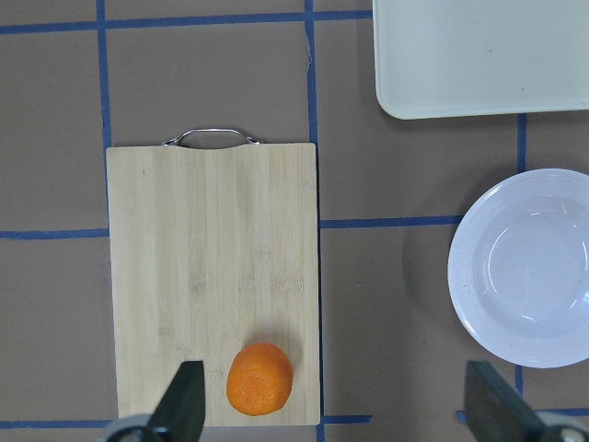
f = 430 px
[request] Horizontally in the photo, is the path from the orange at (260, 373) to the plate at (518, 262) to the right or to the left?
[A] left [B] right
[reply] B
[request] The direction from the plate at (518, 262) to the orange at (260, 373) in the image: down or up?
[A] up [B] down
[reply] B
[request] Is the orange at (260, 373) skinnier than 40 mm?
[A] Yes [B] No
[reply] B
